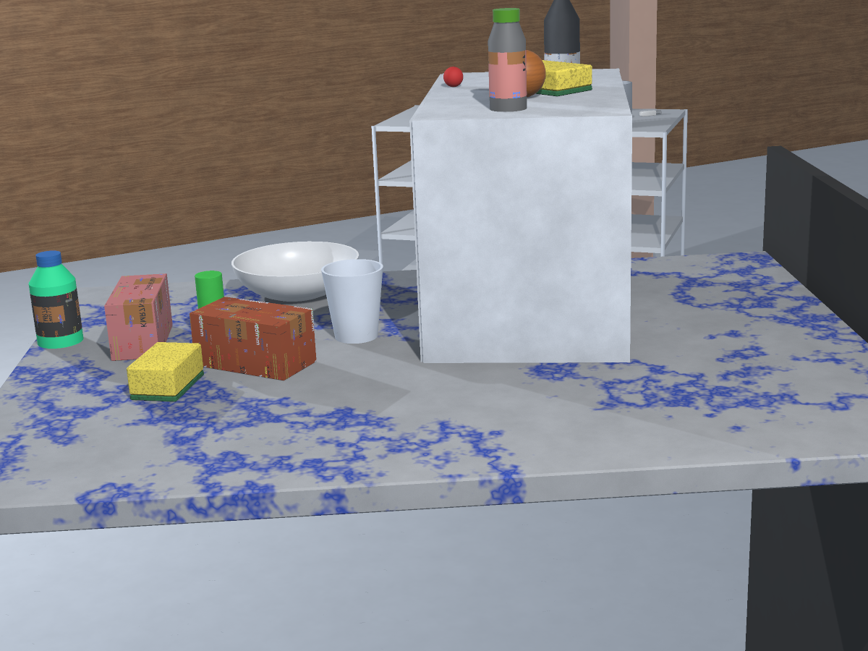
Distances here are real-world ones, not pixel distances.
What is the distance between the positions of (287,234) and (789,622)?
11.105 ft

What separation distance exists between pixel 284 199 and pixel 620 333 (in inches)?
145.09

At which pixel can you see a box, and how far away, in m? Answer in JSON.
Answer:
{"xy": [137, 315], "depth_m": 1.538}

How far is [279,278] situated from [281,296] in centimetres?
3.8

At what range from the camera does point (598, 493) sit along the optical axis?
1217 millimetres

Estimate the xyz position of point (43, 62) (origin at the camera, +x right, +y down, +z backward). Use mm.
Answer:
(-1372, -923, -4495)

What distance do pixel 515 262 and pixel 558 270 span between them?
0.161 ft

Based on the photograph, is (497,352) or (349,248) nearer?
(497,352)

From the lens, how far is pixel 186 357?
4.741 feet

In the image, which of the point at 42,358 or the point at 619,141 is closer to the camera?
the point at 619,141

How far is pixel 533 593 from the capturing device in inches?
94.03

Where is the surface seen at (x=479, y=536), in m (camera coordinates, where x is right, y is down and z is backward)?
(0.092, 0.429, -2.607)

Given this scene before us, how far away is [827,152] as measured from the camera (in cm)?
603.1

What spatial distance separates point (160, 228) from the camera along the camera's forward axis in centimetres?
484.6

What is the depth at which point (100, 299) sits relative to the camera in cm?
179.6

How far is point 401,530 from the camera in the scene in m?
2.644

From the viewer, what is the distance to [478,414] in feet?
4.437
